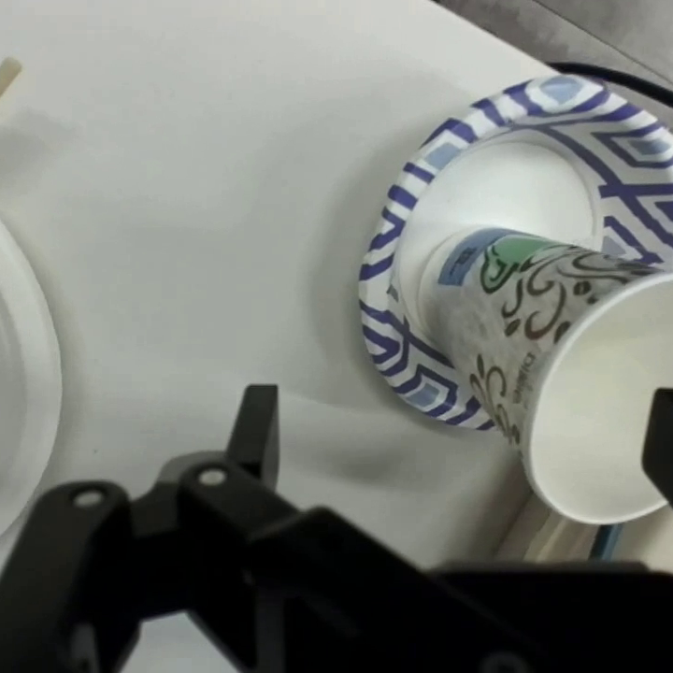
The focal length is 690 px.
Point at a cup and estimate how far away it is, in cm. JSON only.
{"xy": [569, 328], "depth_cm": 19.4}
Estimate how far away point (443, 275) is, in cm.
28.3
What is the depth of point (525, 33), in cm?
109.4
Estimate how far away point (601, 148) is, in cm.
28.1
